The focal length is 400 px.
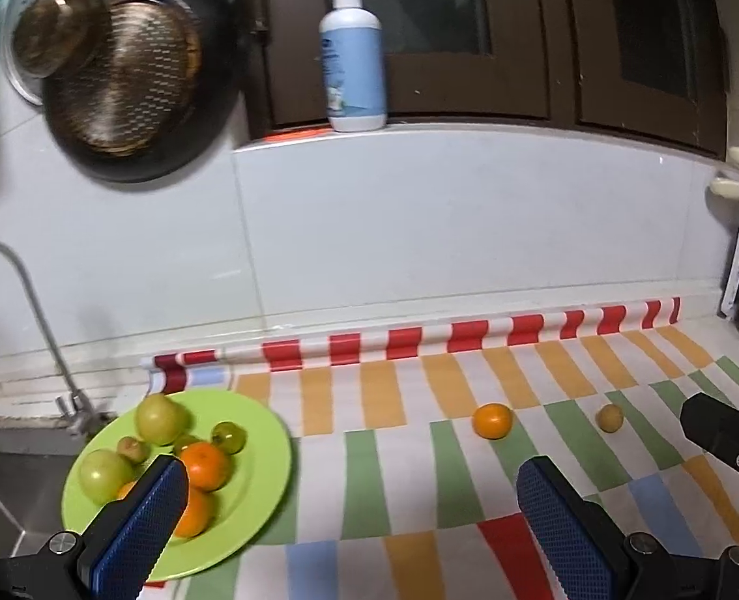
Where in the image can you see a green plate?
[260, 457]

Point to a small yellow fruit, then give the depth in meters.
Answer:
(609, 418), 0.309 meters

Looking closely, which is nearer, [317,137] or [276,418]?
[276,418]

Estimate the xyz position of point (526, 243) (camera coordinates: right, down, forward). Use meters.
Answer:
(0.179, -0.067, 0.432)

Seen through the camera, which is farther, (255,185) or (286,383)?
(286,383)

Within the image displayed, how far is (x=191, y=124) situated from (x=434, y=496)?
37.7 cm

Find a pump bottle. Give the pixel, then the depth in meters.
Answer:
(351,58), 0.338 meters

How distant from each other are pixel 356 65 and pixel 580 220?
30.2 cm

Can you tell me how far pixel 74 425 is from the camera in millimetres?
331

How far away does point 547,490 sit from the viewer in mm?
86

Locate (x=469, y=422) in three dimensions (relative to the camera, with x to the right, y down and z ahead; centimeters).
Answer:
(9.3, 11.0, 34.7)

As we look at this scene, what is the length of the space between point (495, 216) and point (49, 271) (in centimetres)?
53.1

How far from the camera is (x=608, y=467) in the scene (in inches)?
10.86

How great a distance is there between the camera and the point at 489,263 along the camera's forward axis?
1.438 feet

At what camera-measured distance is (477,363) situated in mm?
431

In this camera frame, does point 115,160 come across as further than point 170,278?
No

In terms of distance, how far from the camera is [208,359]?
0.419 meters

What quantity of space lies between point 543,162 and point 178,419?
0.455 m

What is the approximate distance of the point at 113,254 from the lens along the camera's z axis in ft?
1.259

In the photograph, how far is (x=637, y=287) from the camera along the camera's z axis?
0.467 m
